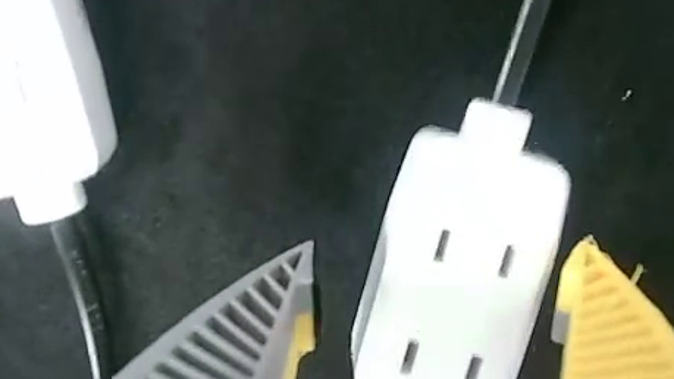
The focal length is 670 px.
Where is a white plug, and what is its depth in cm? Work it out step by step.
Location: (476, 210)
Edges: (381, 233), (546, 280)
Span in pixels = √((546 - 381)² + (280 - 233)²) = 172 px
Real span ≈ 3.0 cm
Distance = focal length × real span / span in pixels = 670 × 3.0 / 172 = 11.7 cm
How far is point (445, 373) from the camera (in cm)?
12.1
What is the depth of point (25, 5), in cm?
11.1
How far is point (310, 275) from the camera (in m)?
0.114
